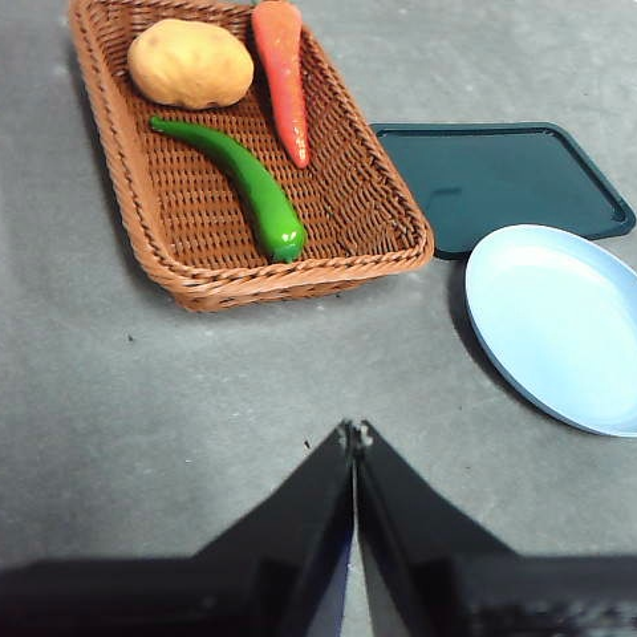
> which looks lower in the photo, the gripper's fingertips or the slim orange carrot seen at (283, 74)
the gripper's fingertips
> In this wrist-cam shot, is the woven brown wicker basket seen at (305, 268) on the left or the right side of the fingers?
left
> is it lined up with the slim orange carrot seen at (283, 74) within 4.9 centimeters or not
no
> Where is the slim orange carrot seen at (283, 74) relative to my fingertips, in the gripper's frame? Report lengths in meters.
left 0.057 meters; up 0.086 meters; forward 0.402 meters
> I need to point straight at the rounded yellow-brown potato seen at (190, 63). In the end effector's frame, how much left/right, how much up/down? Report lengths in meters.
left 0.120 meters; up 0.093 meters
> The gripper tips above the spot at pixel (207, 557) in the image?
yes
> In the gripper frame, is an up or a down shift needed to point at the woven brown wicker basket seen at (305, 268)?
down
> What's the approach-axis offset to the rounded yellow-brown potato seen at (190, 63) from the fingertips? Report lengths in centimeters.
roughly 36.7 centimeters
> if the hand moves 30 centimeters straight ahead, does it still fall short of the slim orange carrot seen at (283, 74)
yes
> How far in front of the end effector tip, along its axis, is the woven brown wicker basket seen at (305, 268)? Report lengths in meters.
roughly 0.229 meters
